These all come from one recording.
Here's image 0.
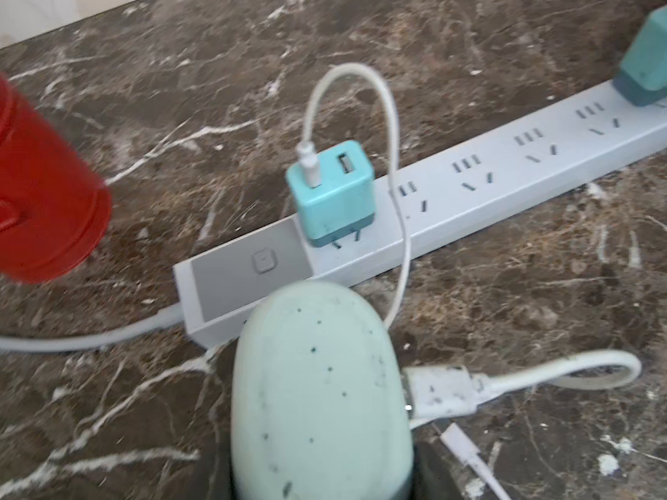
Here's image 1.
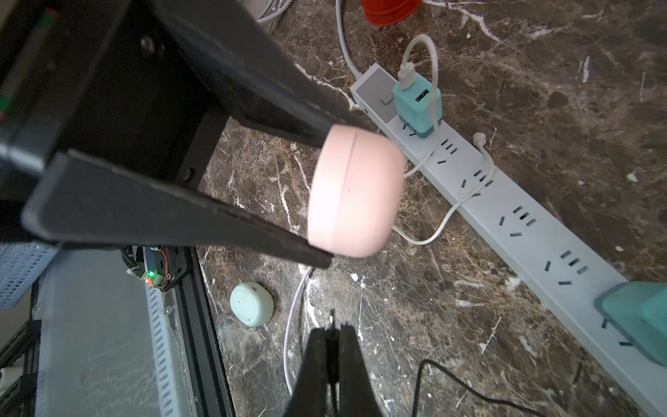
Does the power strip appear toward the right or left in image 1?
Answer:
right
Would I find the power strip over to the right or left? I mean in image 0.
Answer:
right
